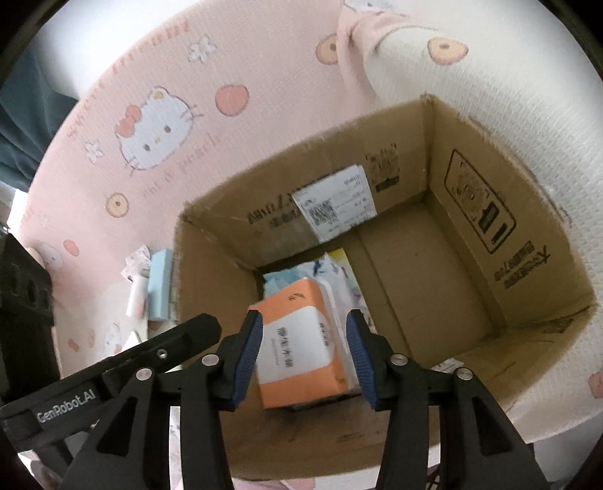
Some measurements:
Looking at this photo, what's the depth of the spot at 130,339 in metres? Answer in a sentence.
=> That's 0.404 m.
Looking at this photo, what's the depth of the spot at 397,160 in metres? Answer in a sentence.
=> That's 0.218 m.
Looking at this photo, what's the depth of the spot at 122,367 in metres? Answer in a sentence.
=> That's 0.079 m.
Looking at this photo, what's the depth of the spot at 233,89 in metres? Answer in a sentence.
=> That's 0.329 m.
Looking at this photo, what's the depth of the spot at 425,290 in metres? Answer in a sentence.
=> That's 0.265 m.
Looking at this photo, what's the depth of the spot at 247,309 in metres? Answer in a sentence.
=> That's 0.245 m.
Length of the straight line joining the spot at 425,290 and the spot at 233,89 in metres? Tell me briefly.
=> Just about 0.452 m.
At what distance from the camera does the spot at 173,389 appear in metres? Tell me briefly.
=> 0.063 m or so.
